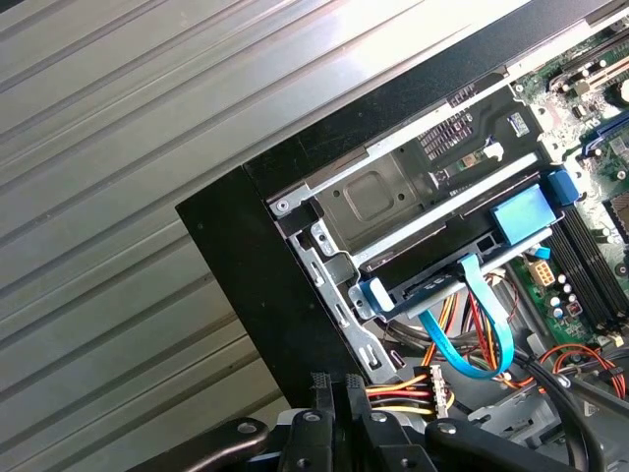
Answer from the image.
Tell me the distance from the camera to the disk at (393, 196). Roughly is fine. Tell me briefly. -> About 0.35m from the camera.
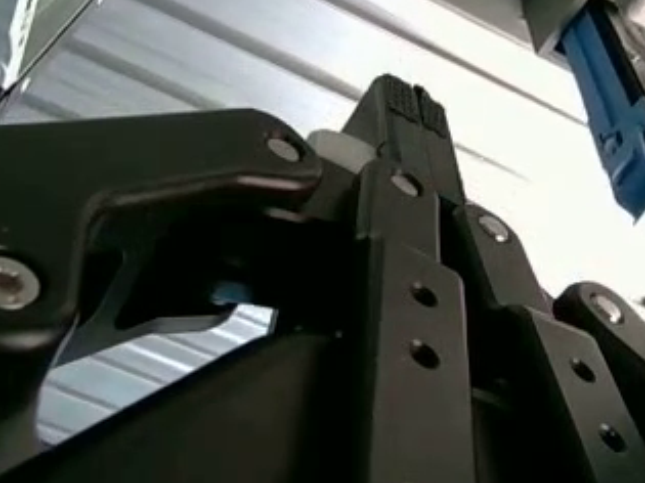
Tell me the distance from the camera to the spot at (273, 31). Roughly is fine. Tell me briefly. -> About 0.37m from the camera.
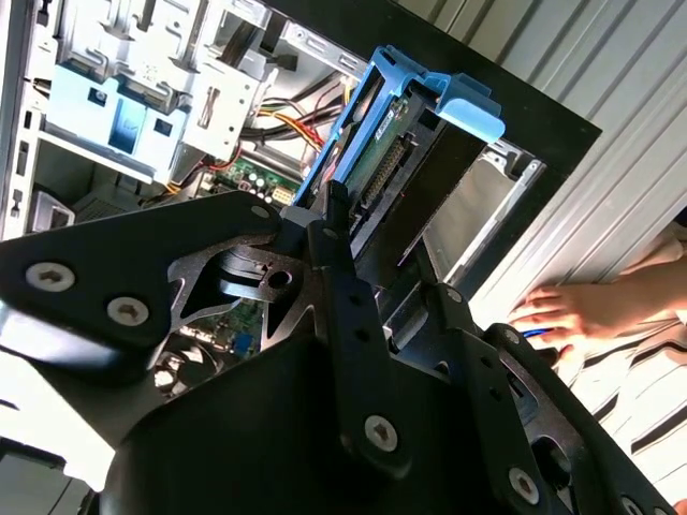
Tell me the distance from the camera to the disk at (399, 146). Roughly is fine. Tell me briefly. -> About 0.14m from the camera.
